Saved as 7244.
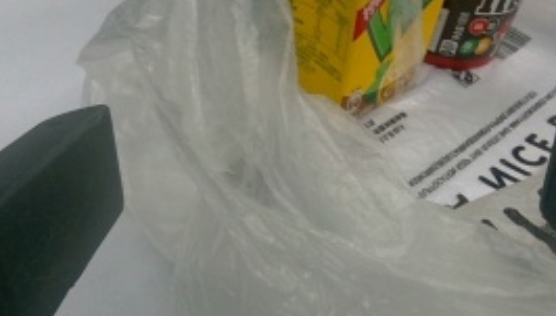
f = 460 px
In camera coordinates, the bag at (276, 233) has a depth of 0.092 metres.
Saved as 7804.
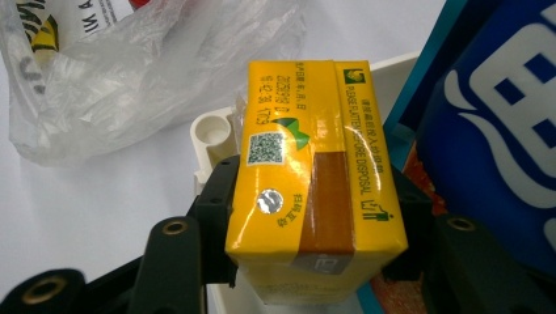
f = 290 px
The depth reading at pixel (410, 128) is 0.130 metres.
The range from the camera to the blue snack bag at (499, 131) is 0.075 metres.
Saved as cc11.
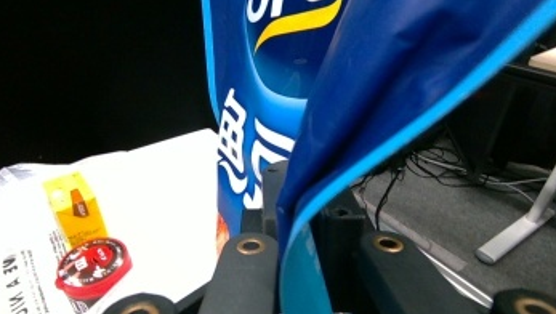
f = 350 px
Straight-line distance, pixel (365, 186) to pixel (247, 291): 1.716 metres.
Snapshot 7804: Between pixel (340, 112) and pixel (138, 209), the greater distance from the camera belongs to pixel (138, 209).
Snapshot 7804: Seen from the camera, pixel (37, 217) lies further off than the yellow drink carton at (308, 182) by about 0.126 metres.
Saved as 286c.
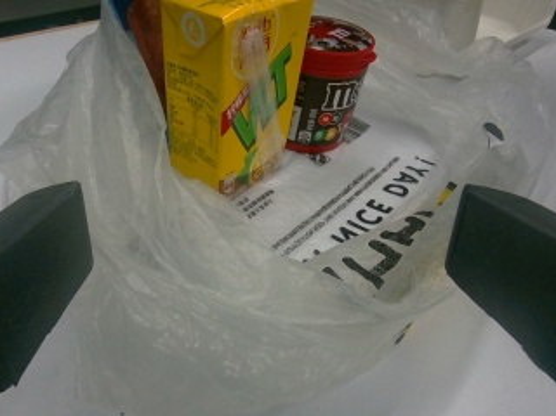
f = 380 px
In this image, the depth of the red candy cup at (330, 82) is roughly 0.237 metres.
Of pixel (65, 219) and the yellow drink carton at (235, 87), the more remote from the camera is the yellow drink carton at (235, 87).
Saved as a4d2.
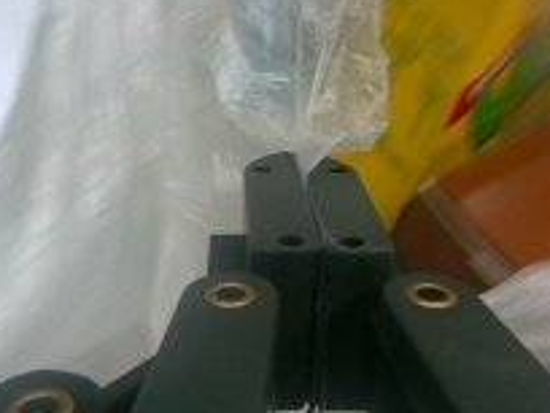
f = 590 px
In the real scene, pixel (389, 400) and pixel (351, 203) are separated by 0.034 metres, point to point.
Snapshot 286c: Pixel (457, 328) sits 0.191 metres from the camera.
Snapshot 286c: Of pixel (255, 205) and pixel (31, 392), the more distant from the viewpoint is pixel (255, 205).
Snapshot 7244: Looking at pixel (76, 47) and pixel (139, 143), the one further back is pixel (76, 47).
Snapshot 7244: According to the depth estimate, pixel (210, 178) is 0.092 metres from the camera.
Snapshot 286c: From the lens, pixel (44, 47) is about 0.344 metres away.
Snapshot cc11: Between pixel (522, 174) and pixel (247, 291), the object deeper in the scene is pixel (522, 174).
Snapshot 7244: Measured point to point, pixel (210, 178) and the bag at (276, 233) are 0.017 metres apart.
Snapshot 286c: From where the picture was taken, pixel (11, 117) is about 0.259 metres away.
